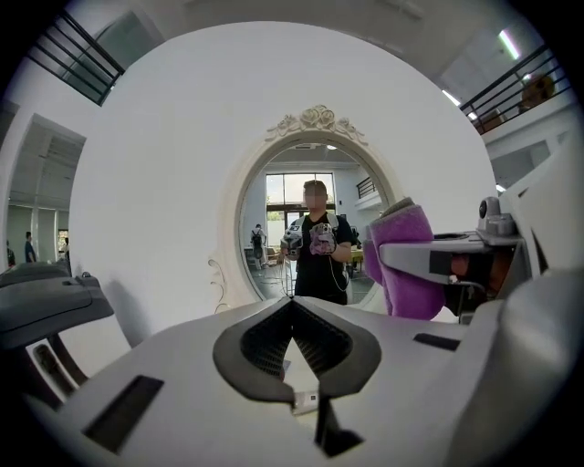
The distance between the lens and pixel x=308, y=310 is 8.4 cm.
The estimated depth of pixel x=307, y=115 from the camera is 31.3 cm.
As far as I can tell, pixel x=391, y=224 is 12.3 cm from the camera.
Pixel x=394, y=278 sits 10.8 cm from the camera.
The image puts pixel x=366, y=159 at a depth of 36.0 cm.
